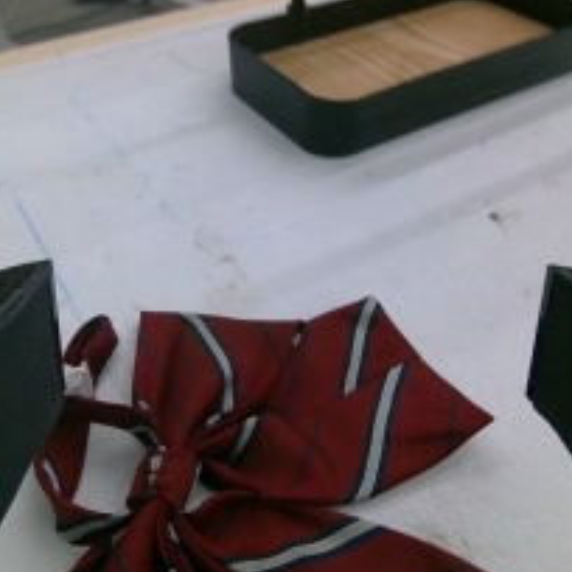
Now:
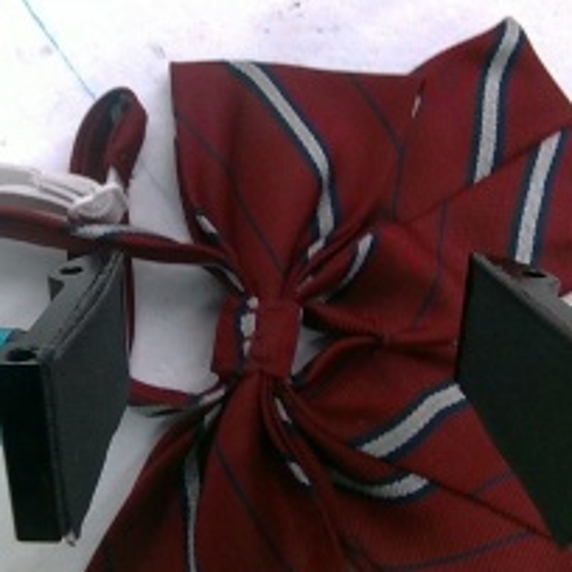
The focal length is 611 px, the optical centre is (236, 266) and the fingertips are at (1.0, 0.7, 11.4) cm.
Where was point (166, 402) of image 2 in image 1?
[87, 522]
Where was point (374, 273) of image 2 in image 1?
[259, 448]
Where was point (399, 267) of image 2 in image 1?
[279, 446]
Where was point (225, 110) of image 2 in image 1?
[170, 339]
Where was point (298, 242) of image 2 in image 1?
[202, 415]
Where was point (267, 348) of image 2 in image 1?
[167, 480]
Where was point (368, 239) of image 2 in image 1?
[254, 420]
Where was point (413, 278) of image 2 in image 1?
[290, 455]
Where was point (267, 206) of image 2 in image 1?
[186, 393]
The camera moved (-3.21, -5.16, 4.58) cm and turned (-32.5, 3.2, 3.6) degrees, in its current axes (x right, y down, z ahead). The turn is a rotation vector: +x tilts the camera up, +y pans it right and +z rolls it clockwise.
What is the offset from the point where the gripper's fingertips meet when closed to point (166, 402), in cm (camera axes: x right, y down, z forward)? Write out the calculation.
Same point in image 1: (87, 522)
Lens distortion: small
With the camera's turn undone = (87, 522) rotated by (32.5, -3.2, -3.6) degrees = (66, 171)
Parallax in y = 171 - 402 = -231 px
Pixels from centre = 171 - 266 = -95 px
Depth = (focal length * move down - pixels from centre * move ahead) / parallax = (611 * (-5.16) - (-95) * 4.58) / (-231) = (-3152.76 - (-435.1)) / (-231) = -2717.66 / (-231) = 11.8 cm
Right of the camera = (x - centre x) * depth / focal length = (166 - 236) * 11.8 / 611 = -1.4 cm
Down from the camera = (y - centre y) * depth / focal length = (402 - 266) * 11.8 / 611 = 2.6 cm
Offset = (right, down, depth) - fingertips = (-1.4, 2.6, 11.8) - (1.0, 0.7, 11.4) = (-2.4, 1.9, 0.4) cm
Between the fingers? no
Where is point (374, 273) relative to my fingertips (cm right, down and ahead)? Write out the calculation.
Same point in image 1: (259, 448)
Lens distortion: small
With the camera's turn undone = (259, 448) rotated by (32.5, -3.2, -3.6) degrees = (224, 91)
Parallax in y = 91 - 273 = -182 px
Pixels from centre = 91 - 266 = -175 px
Depth = (focal length * move down - pixels from centre * move ahead) / parallax = (611 * (-5.16) - (-175) * 4.58) / (-182) = (-3152.76 - (-801.5)) / (-182) = -2351.26 / (-182) = 12.9 cm
Right of the camera = (x - centre x) * depth / focal length = (374 - 236) * 12.9 / 611 = 2.9 cm
Down from the camera = (y - centre y) * depth / focal length = (273 - 266) * 12.9 / 611 = 0.1 cm
Offset = (right, down, depth) - fingertips = (2.9, 0.1, 12.9) - (1.0, 0.7, 11.4) = (1.9, -0.6, 1.5) cm
Between the fingers? no
